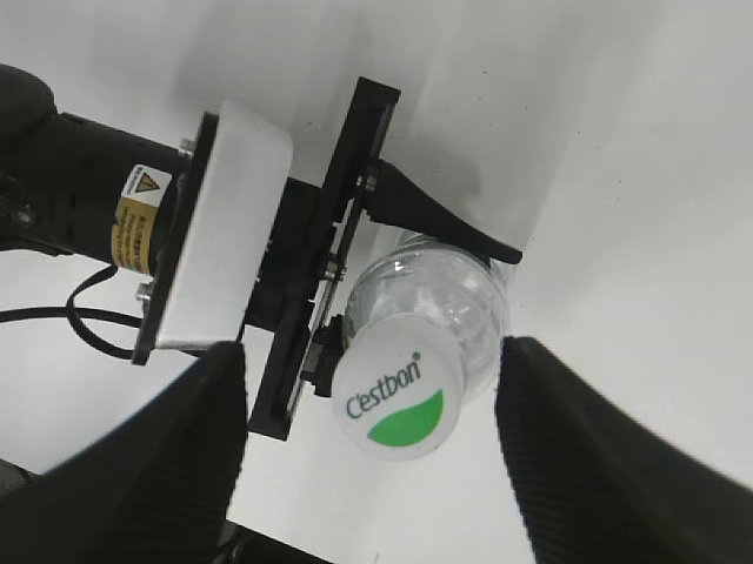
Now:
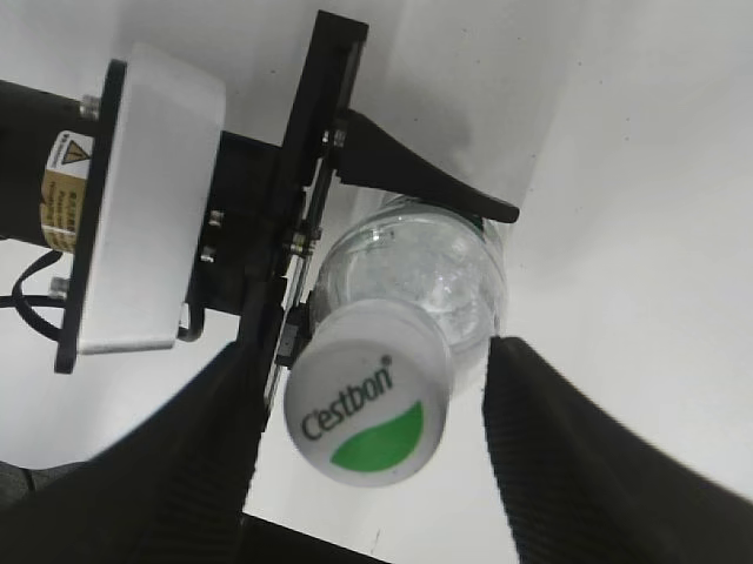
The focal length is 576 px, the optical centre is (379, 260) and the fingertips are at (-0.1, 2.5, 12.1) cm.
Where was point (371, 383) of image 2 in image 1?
[404, 373]
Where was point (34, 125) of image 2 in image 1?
[113, 158]
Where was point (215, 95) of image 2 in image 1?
[286, 146]
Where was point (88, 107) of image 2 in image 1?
[186, 148]
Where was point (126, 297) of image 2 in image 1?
[202, 303]
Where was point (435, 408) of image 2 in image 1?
[454, 395]
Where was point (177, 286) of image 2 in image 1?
[241, 297]
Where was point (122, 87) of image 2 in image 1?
[215, 135]
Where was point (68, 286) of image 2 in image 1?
[153, 291]
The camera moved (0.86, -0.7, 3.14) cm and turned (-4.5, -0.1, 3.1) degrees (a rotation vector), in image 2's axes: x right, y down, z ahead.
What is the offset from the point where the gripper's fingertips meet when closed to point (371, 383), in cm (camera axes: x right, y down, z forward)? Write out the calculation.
In image 1: (404, 373)
Lens distortion: small
Without the rotation = (404, 373) rotated by (4.5, 0.1, -3.1) degrees = (409, 325)
Disparity in y = 325 - 383 = -58 px
Pixels from centre = 325 - 260 = 65 px
Depth = (focal length · move down - pixels from centre · move ahead) / disparity = (576 · (-0.7) - 65 · 3.14) / (-58) = (-403.2 - 204.1) / (-58) = -607.3 / (-58) = 10.5 cm
Right of the camera = (x - centre x) · depth / focal length = (371 - 379) · 10.5 / 576 = -0.1 cm
Down from the camera = (y - centre y) · depth / focal length = (383 - 260) · 10.5 / 576 = 2.2 cm
Offset = (right, down, depth) - fingertips = (-0.1, 2.2, 10.5) - (-0.1, 2.5, 12.1) = (0.0, -0.3, -1.6) cm
Between the fingers? yes
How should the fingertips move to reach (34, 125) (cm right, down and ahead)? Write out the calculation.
In image 1: (113, 158)
Lens distortion: small
Without the rotation = (113, 158) rotated by (4.5, 0.1, -3.1) degrees = (103, 126)
Disparity in x = 103 - 34 = 69 px
Pixels from centre = 103 - 379 = -276 px
Depth = (focal length · move right - pixels from centre · move ahead) / disparity = (576 · 0.86 - (-276) · 3.14) / 69 = (495.36 - (-866.64)) / 69 = 1362 / 69 = 19.7 cm
Right of the camera = (x - centre x) · depth / focal length = (34 - 379) · 19.7 / 576 = -11.8 cm
Down from the camera = (y - centre y) · depth / focal length = (125 - 260) · 19.7 / 576 = -4.6 cm
Offset = (right, down, depth) - fingertips = (-11.8, -4.6, 19.7) - (-0.1, 2.5, 12.1) = (-11.7, -7.1, 7.6) cm
Between the fingers? no
